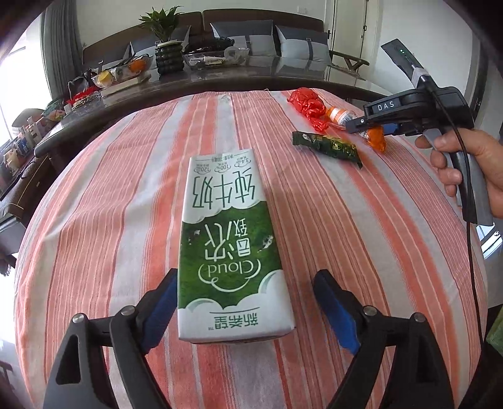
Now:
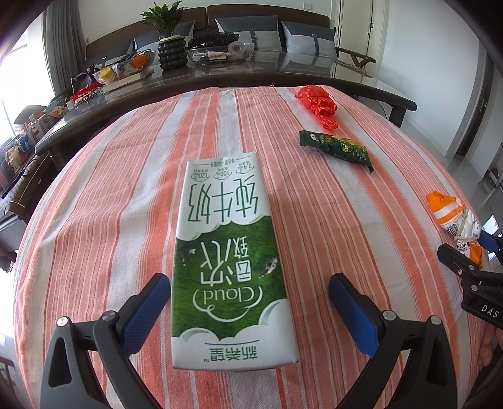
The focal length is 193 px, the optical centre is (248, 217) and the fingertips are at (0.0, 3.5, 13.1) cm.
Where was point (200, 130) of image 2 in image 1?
[199, 131]
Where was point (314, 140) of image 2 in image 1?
[306, 139]
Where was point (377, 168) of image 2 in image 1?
[366, 164]
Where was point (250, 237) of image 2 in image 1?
[248, 219]
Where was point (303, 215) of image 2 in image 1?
[295, 205]
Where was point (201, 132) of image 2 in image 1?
[200, 133]
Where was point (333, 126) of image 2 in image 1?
[323, 126]
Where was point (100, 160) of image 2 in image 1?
[103, 160]
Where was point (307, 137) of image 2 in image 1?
[299, 137]
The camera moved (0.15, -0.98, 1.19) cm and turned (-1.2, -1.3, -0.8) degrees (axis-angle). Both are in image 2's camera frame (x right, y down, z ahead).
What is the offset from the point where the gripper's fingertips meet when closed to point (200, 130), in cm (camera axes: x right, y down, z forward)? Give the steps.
Match in image 1: (199, 131)
Lens distortion: small
With the camera's turn undone = (199, 131) rotated by (1.2, 1.3, 0.8) degrees = (204, 126)
Shift in x = 204 − 200 = 4 px, too small to triangulate
Depth by eye ≈ 21.4 cm
Right of the camera ≈ -5.8 cm
Down from the camera ≈ -10.6 cm
From the fingertips = (right, down, depth) − fingertips = (-5.8, -10.6, 21.4) − (0.0, 3.5, 13.1) = (-5.8, -14.1, 8.3) cm
Would the fingertips close on that exact spot? no
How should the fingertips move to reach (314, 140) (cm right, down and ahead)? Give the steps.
Match in image 1: (306, 139)
Lens distortion: too large to triangulate
Depth by eye ≈ 18.2 cm
Right of the camera ≈ 6.9 cm
Down from the camera ≈ -8.0 cm
From the fingertips = (right, down, depth) − fingertips = (6.9, -8.0, 18.2) − (0.0, 3.5, 13.1) = (6.9, -11.5, 5.1) cm
Would the fingertips close on that exact spot? no
